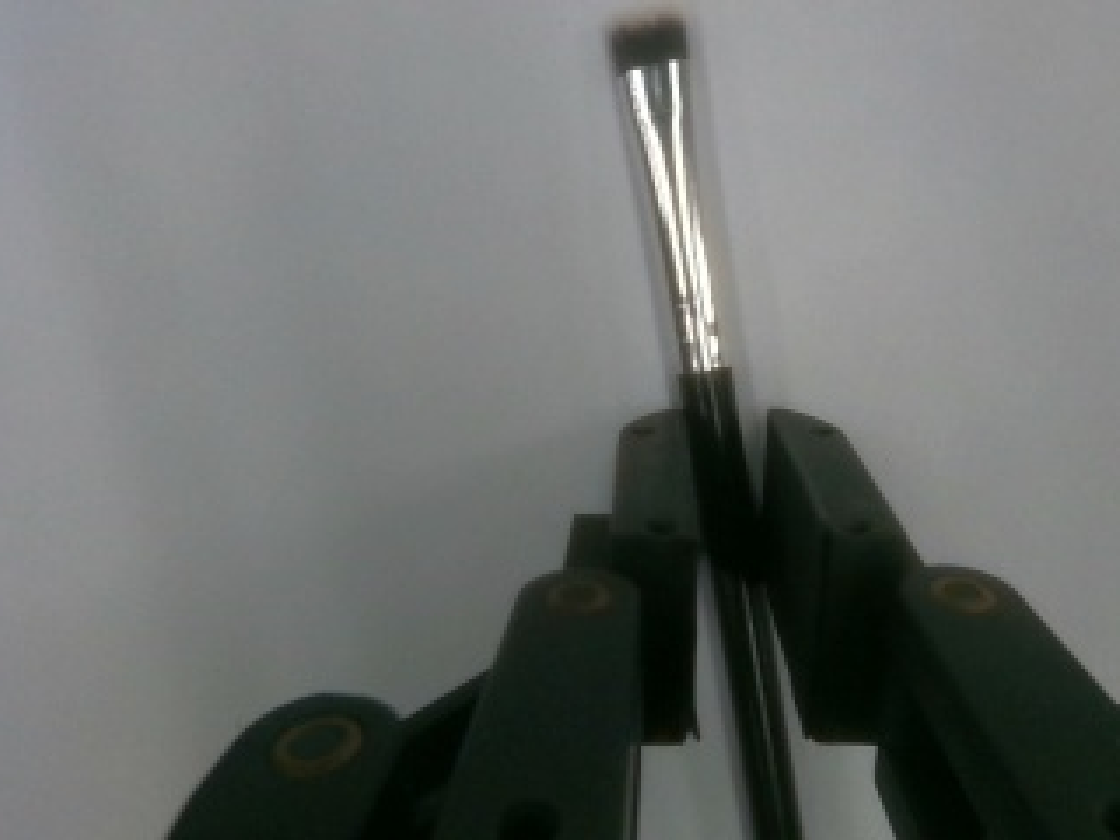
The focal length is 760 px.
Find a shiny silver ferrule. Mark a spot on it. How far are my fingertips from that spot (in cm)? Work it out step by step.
Where the fingertips would meet: pixel (713, 463), depth ≈ 11.2 cm
Shiny silver ferrule: pixel (656, 89), depth ≈ 10.6 cm
Forward = object depth - fingertip depth = 10.6 - 11.2 = -0.6 cm
Right of the fingertips ≈ -0.8 cm
Down from the fingertips ≈ -5.3 cm
Straight-line distance = √(forward² + right² + down²) = √((-0.6)² + (-0.8)² + (-5.3)²) = 5.4 cm
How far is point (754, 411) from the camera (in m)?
0.099
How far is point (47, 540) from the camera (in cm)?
11.4
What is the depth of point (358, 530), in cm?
11.5
